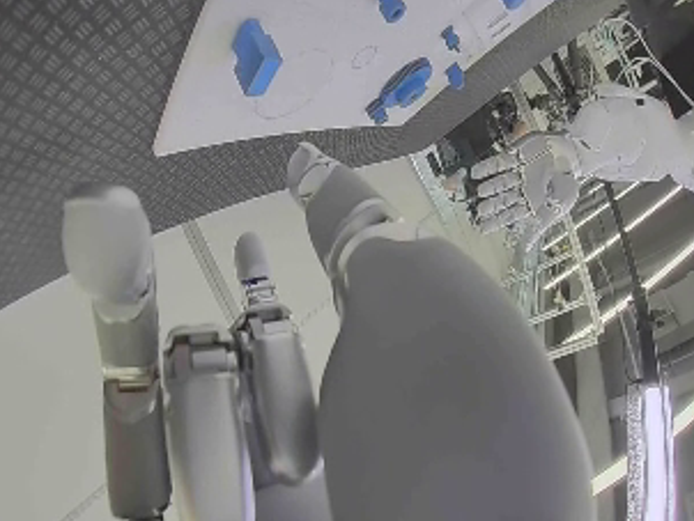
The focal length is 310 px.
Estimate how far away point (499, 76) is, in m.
0.53
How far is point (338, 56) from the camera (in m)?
0.20
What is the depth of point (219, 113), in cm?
18.6
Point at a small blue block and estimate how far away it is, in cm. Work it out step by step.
Position in the image: (258, 56)
Opposite edges: (253, 18), (261, 94)
Size in pixels = sqrt((261 - 253)^2 + (94 - 18)^2) = 76 px
True size ≈ 3.2 cm
Depth = focal length * true size / size in pixels = 310 * 3.2 / 76 = 13.1 cm
